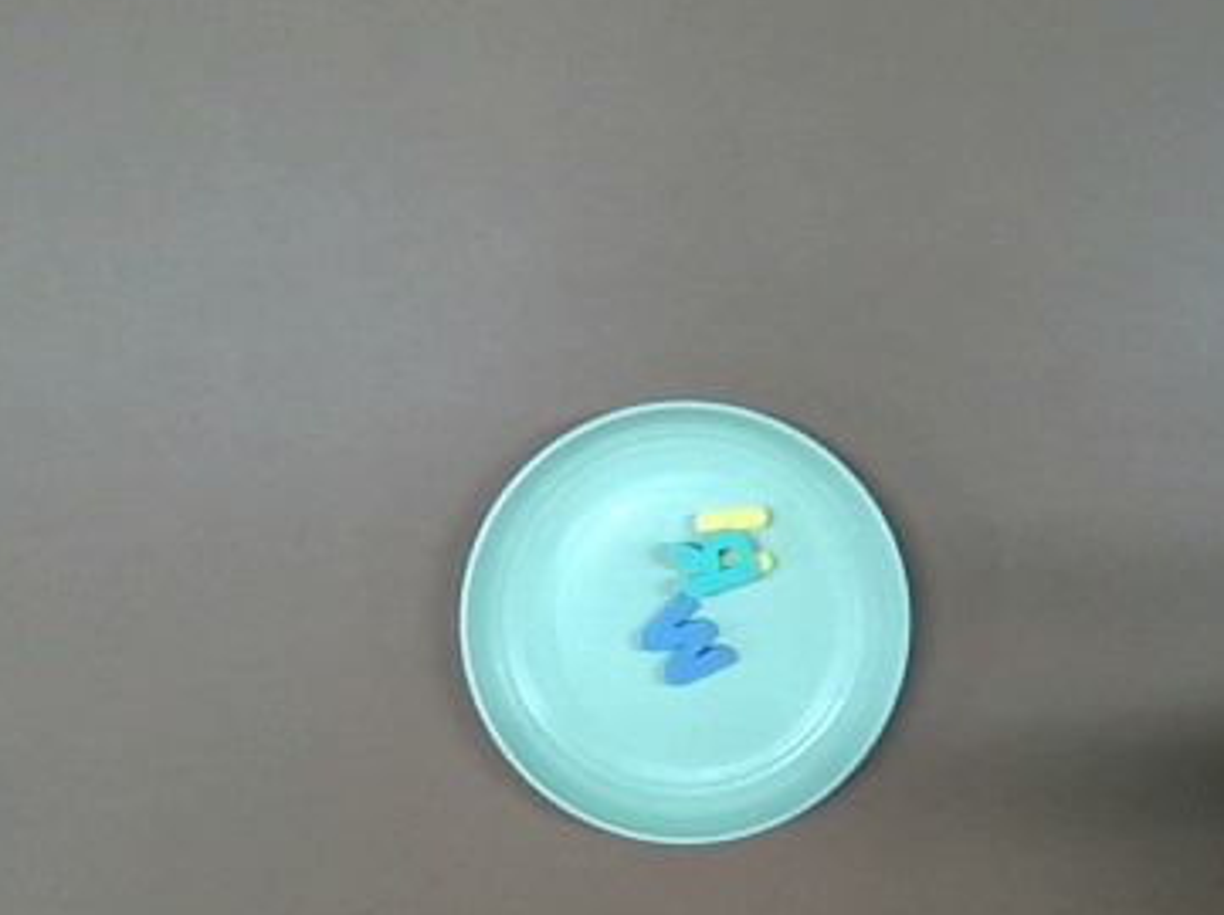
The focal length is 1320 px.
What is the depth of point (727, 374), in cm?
59.1
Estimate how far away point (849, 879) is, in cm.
62.6
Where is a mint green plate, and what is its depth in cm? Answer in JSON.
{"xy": [659, 760], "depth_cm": 61.3}
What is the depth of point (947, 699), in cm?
60.9
